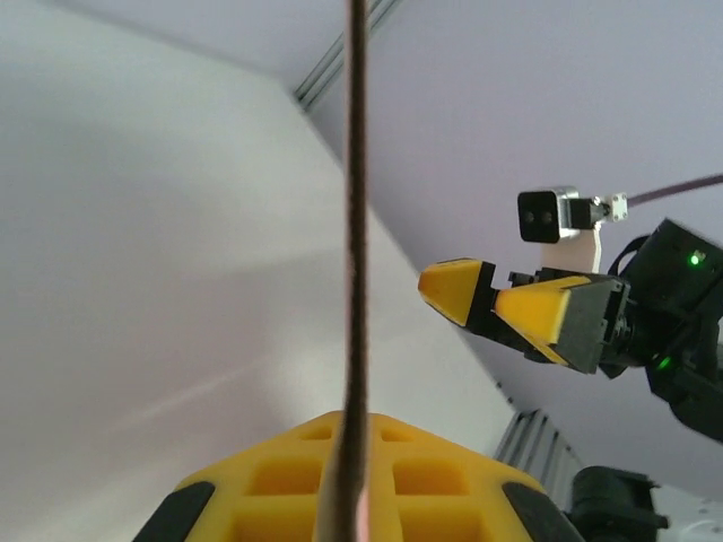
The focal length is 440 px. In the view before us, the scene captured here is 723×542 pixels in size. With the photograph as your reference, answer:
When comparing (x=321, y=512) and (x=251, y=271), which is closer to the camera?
(x=321, y=512)

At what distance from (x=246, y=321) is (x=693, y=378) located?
36.8cm

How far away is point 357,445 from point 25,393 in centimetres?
27.0

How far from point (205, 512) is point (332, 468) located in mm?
20

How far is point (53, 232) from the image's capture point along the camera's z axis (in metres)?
0.329

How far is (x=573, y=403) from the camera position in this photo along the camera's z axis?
0.711 meters

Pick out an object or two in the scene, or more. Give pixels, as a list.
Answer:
- sheet [356,226]

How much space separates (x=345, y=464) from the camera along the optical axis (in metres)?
0.069

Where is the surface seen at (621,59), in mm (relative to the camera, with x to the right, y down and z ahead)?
(371, -297, 615)

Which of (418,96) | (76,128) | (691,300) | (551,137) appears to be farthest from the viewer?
(418,96)

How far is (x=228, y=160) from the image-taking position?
545 millimetres

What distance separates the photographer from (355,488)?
6.4 centimetres

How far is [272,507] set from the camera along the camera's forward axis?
0.059m

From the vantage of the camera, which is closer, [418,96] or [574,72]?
[574,72]

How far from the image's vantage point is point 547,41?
26.00 inches

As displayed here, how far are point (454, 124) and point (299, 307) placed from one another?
1.511ft

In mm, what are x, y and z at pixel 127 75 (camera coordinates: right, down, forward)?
(-266, -226, 506)

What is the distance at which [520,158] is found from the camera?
705 millimetres
